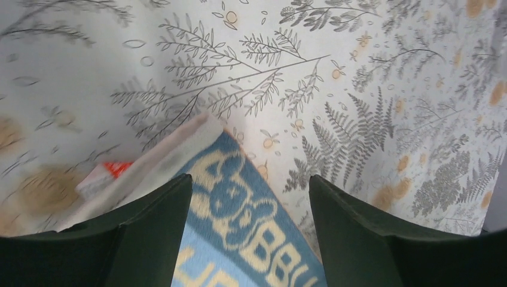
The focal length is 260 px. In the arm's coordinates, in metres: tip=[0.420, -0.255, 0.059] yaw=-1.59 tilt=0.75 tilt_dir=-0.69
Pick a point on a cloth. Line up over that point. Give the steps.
Cloth: at (353, 88)
Spot straight below the gripper: (220, 156)
Offset right in the image ~ 0.143 m
Offset up in the image ~ 0.043 m
Image right, in the arm's axes = (cos(yaw), sin(yaw)) = (cos(-1.59), sin(-1.59)) = (-0.019, -1.000)
Image up, in the arm's axes = (-sin(yaw), cos(yaw)) = (1.000, -0.019)
Move = offset right * image right + offset up * image up = 0.143 * (-0.019, -1.000) + 0.043 * (1.000, -0.019) = (0.040, -0.144) m
New position = tip + move = (0.420, -0.255) + (0.040, -0.144) = (0.460, -0.399) m
Length of the move = sqrt(0.040**2 + (-0.144)**2) = 0.149 m
Already lined up (within 0.02 m)? 0.149 >= 0.02, so no
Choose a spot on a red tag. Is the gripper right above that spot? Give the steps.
Red tag: at (116, 167)
Spot straight below the gripper: (220, 156)
Offset right in the image ~ -0.066 m
Offset up in the image ~ 0.002 m
Image right, in the arm's axes = (cos(yaw), sin(yaw)) = (cos(-1.59), sin(-1.59)) = (-0.019, -1.000)
Image up, in the arm's axes = (-sin(yaw), cos(yaw)) = (1.000, -0.019)
Move = offset right * image right + offset up * image up = -0.066 * (-0.019, -1.000) + 0.002 * (1.000, -0.019) = (0.003, 0.066) m
New position = tip + move = (0.420, -0.255) + (0.003, 0.066) = (0.423, -0.189) m
Length of the move = sqrt(0.003**2 + 0.066**2) = 0.066 m
Lined up (within 0.02 m)? 0.066 >= 0.02, so no
